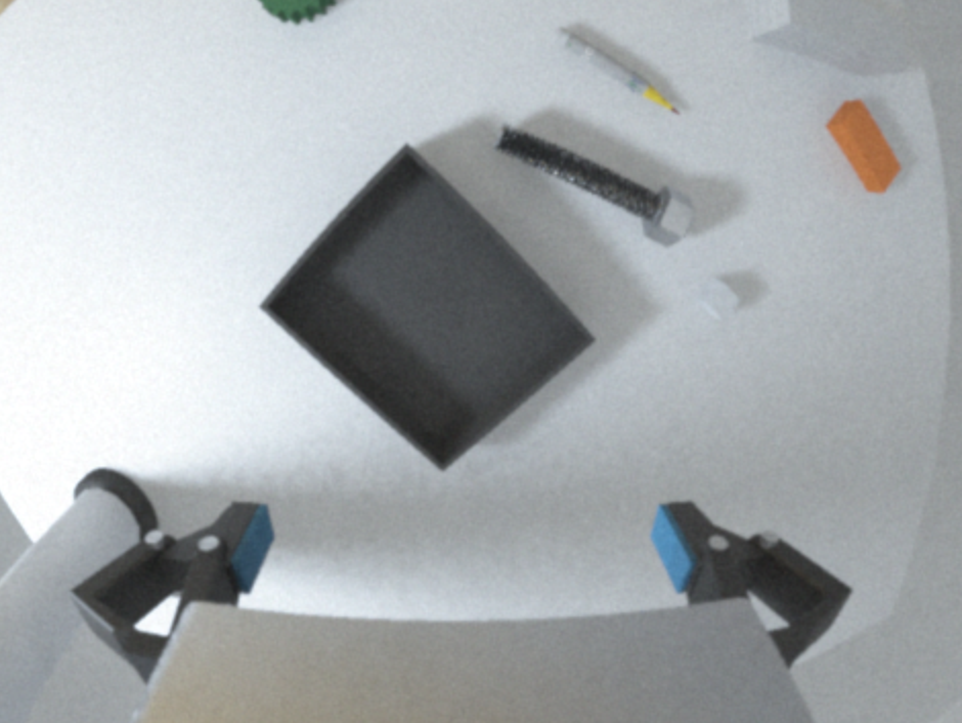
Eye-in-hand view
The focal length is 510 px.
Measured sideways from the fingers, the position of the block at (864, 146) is 288 millimetres right.
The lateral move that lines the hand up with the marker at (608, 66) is 90 millimetres right.
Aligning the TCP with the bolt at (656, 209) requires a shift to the right.
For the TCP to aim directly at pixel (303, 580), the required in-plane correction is 133 millimetres left and 238 millimetres down.
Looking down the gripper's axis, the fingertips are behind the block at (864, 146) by 194 millimetres.
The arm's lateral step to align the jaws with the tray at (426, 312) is 19 millimetres left.
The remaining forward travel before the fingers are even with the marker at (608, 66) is 206 millimetres.
